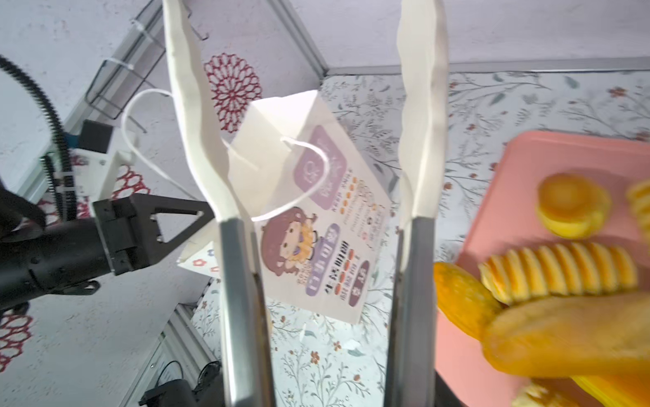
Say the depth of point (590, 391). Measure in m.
0.264 m
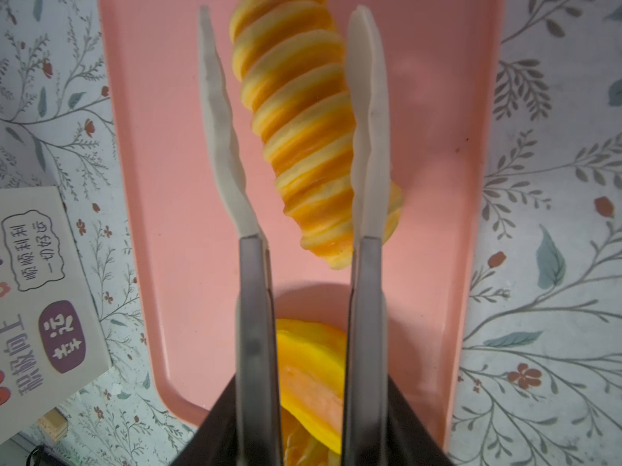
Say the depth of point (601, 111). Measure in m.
0.118 m
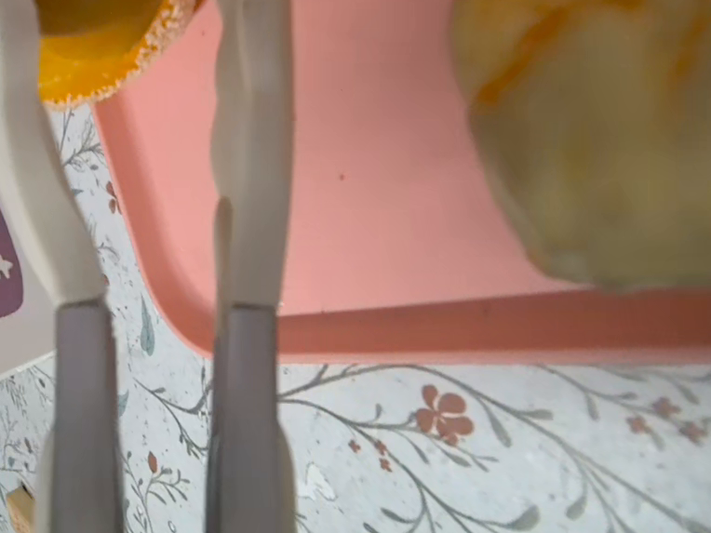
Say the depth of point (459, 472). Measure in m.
0.173 m
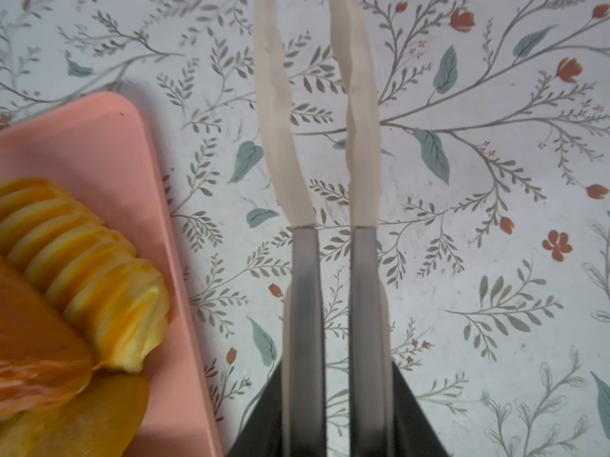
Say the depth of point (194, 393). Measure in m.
0.206 m
